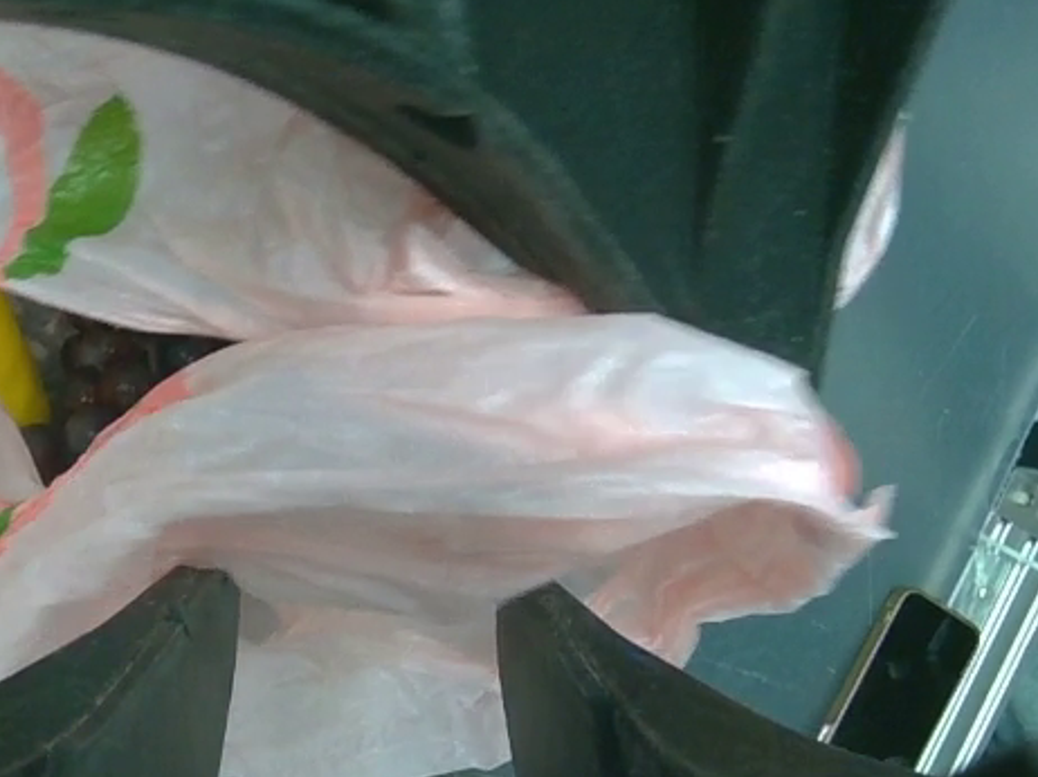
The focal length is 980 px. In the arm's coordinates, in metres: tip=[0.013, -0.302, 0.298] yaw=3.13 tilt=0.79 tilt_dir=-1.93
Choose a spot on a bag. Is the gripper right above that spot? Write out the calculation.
Bag: pixel (452, 443)
Spot straight below the gripper: (154, 409)
Offset right in the image ≈ -0.003 m
Offset up in the image ≈ 0.026 m, after correcting for the viewing angle (in raw pixels, the point is below the landing spot)
Image right, in the arm's axes = (cos(yaw), sin(yaw)) = (cos(3.13), sin(3.13)) = (-1.000, 0.012)
Image up, in the arm's axes = (-sin(yaw), cos(yaw)) = (-0.012, -1.000)
Move = offset right · image right + offset up · image up = -0.003 · (-1.000, 0.012) + 0.026 · (-0.012, -1.000) = (0.003, -0.026) m
Target = tip + move = (0.013, -0.302) + (0.003, -0.026) = (0.016, -0.328) m
Length of the move = √(0.003² + (-0.026)²) = 0.026 m
Lined up (within 0.02 m)? 0.026 ≥ 0.02, so no
